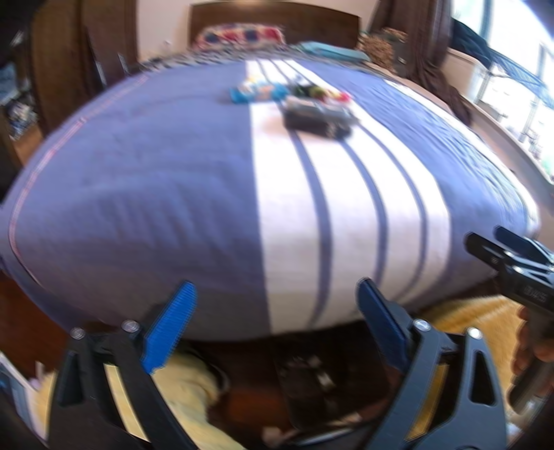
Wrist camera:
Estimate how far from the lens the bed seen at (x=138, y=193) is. I'd say 15.9 cm.
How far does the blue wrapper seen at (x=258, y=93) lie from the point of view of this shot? 30.6 cm, roughly.
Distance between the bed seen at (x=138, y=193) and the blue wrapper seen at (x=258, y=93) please Looks like 25.6 cm.
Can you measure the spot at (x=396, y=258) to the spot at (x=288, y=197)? The distance is about 11.3 cm.
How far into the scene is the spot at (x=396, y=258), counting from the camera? Roughly 17.2 cm.
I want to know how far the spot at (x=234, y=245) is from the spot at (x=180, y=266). Straight line: 4.7 cm.
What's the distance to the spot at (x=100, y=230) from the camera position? Approximately 14.0 cm.
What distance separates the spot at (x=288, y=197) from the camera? 16.5 cm, roughly.
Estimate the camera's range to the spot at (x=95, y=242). The spot at (x=95, y=242) sits about 13.6 cm away.
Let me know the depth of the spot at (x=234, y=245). Roughly 15.2 cm from the viewpoint.
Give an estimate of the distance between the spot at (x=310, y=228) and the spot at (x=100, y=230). I'd say 18.0 cm.
